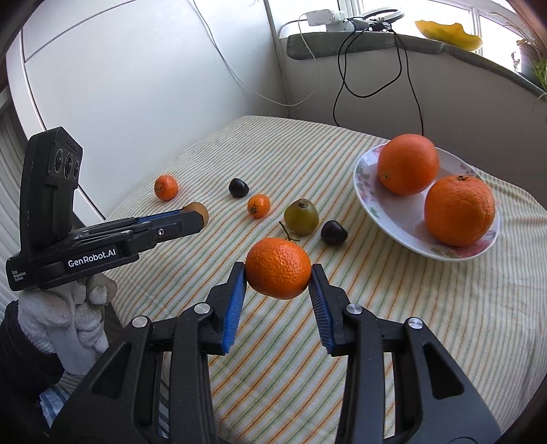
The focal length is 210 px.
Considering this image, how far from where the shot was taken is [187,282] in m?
0.187

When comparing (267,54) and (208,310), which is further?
(267,54)

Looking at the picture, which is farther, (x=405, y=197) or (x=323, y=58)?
(x=323, y=58)

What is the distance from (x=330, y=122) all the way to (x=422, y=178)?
469 mm

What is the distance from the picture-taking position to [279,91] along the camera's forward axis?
0.578 metres

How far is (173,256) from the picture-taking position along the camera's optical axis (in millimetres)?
214

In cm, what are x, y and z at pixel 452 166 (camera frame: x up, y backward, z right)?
(6.3, -19.2, 22.8)

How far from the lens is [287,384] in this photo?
111 millimetres

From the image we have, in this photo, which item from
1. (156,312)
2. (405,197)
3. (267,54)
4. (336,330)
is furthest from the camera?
(267,54)

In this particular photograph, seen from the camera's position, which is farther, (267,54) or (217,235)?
(267,54)

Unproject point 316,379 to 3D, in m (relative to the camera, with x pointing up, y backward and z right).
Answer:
(-0.113, -0.110, 0.028)

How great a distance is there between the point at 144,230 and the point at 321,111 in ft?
1.932

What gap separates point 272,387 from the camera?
11.1cm

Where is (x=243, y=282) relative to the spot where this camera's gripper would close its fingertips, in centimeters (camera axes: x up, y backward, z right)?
(0.1, 2.3, -1.8)

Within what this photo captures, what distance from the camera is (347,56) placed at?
38.9 centimetres

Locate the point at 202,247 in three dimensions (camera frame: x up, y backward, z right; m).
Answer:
(-0.034, -0.217, -0.079)

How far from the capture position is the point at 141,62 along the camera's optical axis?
26.4 cm

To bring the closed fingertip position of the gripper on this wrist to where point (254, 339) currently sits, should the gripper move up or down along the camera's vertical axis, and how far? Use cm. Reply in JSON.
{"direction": "down", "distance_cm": 5.8}

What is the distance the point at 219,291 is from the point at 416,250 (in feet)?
0.455

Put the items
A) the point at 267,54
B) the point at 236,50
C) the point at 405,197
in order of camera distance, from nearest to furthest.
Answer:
the point at 405,197 → the point at 236,50 → the point at 267,54

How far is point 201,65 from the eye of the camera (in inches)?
14.50

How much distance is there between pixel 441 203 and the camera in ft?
0.426

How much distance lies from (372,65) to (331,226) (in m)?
0.454

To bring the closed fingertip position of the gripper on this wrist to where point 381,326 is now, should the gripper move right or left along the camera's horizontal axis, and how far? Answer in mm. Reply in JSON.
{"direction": "right", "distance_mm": 41}

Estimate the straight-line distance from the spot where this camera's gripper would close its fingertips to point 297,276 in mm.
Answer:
29

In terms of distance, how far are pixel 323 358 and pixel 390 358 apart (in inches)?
2.00

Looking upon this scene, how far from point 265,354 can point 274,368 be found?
1.3cm
